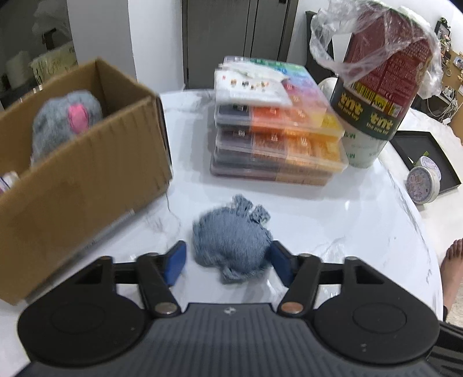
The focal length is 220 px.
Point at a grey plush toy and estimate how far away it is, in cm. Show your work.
Location: (230, 238)
Endpoints: (193, 242), (271, 235)
Apparent span = sqrt((271 - 193)^2 + (242 - 235)^2) = 78 px
True span ≈ 6.1 cm
Depth = focal length * true span / apparent span = 220 * 6.1 / 78 = 17.2 cm
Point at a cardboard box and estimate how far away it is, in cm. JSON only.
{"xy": [110, 172], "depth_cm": 12.3}
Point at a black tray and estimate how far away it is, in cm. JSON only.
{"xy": [410, 144], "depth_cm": 72.9}
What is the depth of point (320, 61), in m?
0.178
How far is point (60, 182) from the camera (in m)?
0.098
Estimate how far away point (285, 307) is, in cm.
6.0
